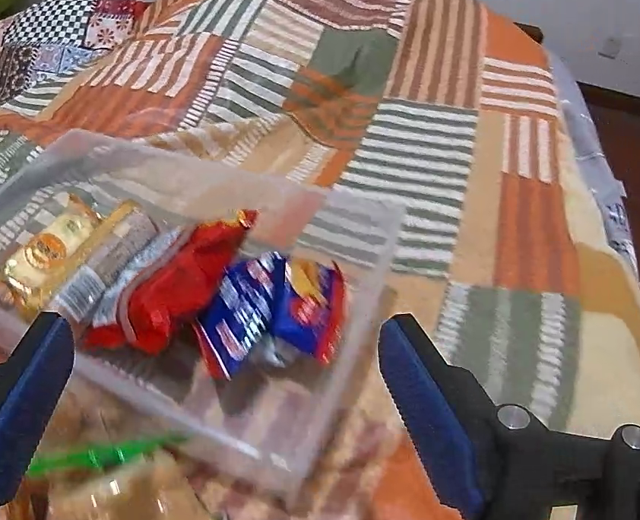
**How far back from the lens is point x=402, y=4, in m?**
around 0.625 metres

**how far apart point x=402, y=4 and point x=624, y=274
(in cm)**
around 51.1 centimetres

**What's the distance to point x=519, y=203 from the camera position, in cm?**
around 41.1 centimetres

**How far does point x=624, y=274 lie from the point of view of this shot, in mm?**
around 312 millimetres

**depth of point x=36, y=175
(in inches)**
around 13.3 inches

